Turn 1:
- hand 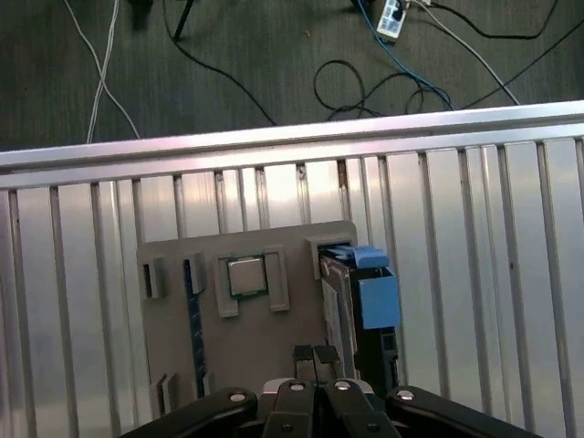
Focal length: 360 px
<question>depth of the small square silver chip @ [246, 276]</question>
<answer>about 13.0 inches</answer>
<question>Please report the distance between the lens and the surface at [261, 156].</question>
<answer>about 13.9 inches</answer>
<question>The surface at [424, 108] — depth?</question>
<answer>about 47.4 inches</answer>
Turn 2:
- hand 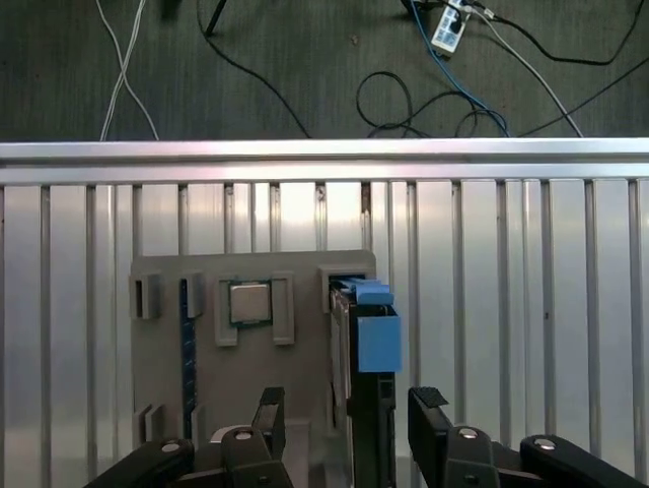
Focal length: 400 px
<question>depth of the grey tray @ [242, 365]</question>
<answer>about 13.3 inches</answer>
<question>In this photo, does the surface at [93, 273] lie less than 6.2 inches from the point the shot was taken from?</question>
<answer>no</answer>
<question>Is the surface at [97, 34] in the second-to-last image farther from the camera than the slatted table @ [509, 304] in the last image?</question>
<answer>yes</answer>
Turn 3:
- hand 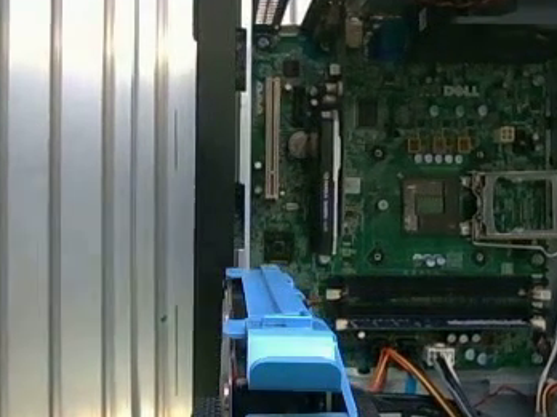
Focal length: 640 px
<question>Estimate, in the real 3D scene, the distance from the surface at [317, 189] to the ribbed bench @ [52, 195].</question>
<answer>about 8.1 inches</answer>
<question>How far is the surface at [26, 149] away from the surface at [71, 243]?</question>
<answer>about 3.1 inches</answer>
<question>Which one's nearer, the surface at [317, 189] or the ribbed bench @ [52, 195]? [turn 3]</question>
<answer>the surface at [317, 189]</answer>
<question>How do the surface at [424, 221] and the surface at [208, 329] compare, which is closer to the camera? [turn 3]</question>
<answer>the surface at [208, 329]</answer>
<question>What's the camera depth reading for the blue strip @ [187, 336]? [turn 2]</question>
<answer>about 12.7 inches</answer>
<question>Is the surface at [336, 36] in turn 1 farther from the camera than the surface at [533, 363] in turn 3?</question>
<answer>yes</answer>
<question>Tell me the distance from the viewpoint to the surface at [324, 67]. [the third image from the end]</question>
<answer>about 47.3 inches</answer>
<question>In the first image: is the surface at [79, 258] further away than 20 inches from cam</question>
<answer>no</answer>
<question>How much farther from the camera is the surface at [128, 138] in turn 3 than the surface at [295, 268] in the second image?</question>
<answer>5.0 inches</answer>
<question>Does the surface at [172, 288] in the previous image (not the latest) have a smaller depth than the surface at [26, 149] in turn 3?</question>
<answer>yes</answer>
